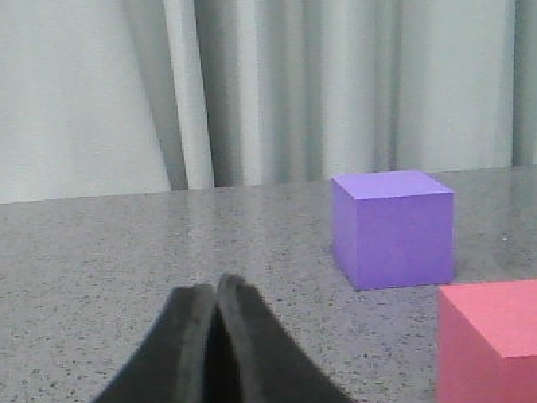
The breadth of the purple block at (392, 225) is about 7.8 centimeters.
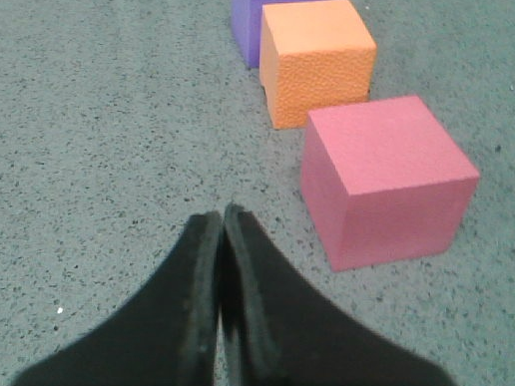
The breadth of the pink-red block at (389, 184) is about 8.9 centimeters.
